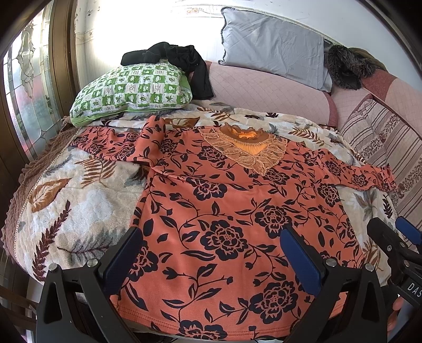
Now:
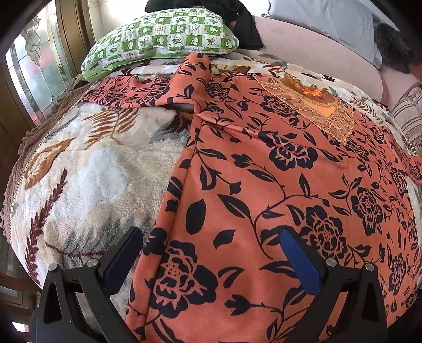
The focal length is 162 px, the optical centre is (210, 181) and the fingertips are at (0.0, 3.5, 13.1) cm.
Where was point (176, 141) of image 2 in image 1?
[139, 185]
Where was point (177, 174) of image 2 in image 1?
[139, 205]
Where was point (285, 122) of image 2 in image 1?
[213, 166]
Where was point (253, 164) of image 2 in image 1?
[181, 198]
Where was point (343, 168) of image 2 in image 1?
[252, 194]
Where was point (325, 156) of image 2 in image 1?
[234, 188]
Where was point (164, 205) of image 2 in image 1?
[132, 221]
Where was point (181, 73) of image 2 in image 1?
[142, 137]
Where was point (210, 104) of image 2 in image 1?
[160, 160]
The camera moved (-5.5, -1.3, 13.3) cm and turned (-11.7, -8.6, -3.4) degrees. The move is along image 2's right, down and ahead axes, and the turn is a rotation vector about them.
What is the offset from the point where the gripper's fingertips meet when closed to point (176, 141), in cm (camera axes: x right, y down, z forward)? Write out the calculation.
In image 1: (139, 185)
Lens distortion: too large to triangulate
Depth by eye ≈ 20.4 cm
Right of the camera ≈ -4.5 cm
Down from the camera ≈ -5.3 cm
Offset = (right, down, depth) − fingertips = (-4.5, -5.3, 20.4) − (0.0, 3.5, 13.1) = (-4.5, -8.8, 7.3) cm
Is that point where the fingertips would close? no
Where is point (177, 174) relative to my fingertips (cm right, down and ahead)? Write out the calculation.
In image 1: (139, 205)
Lens distortion: too large to triangulate
Depth by eye ≈ 16.2 cm
Right of the camera = (x − centre x) × depth / focal length = (177 − 210) × 16.2 / 162 = -3.3 cm
Down from the camera = (y − centre y) × depth / focal length = (174 − 181) × 16.2 / 162 = -0.7 cm
Offset = (right, down, depth) − fingertips = (-3.3, -0.7, 16.2) − (0.0, 3.5, 13.1) = (-3.3, -4.2, 3.1) cm
Is that point where the fingertips would close? no
